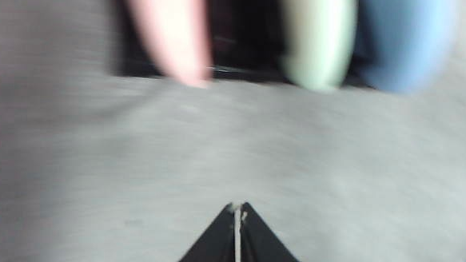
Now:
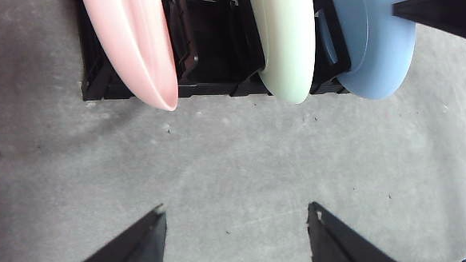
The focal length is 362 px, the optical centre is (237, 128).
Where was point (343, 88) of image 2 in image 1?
[368, 82]
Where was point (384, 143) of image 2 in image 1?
[407, 142]
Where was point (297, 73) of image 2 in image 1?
[325, 57]
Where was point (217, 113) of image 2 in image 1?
[241, 99]
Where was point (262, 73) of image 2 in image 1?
[288, 60]
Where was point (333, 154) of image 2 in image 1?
[354, 149]
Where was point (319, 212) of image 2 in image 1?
on the gripper
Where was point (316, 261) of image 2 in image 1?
on the gripper
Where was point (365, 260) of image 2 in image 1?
on the gripper
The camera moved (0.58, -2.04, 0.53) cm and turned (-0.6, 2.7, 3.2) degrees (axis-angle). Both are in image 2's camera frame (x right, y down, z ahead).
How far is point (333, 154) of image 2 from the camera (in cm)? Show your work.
Match in image 1: (354, 149)
Lens distortion: small
Corrected for the turn = (354, 149) rotated by (0.6, -2.7, -3.2) degrees = (336, 139)
Shift in y = 139 - 154 = -15 px
Pixels from centre = 139 - 128 = 11 px
Depth = (focal length * move down - pixels from centre * move ahead) / shift = (362 * (-2.04) - 11 * 0.53) / (-15) = (-738.48 - 5.83) / (-15) = -744.31 / (-15) = 49.6 cm
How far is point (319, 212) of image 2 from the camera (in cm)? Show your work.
Match in image 1: it moves with the camera, so can't triangulate
Depth: about 11.2 cm
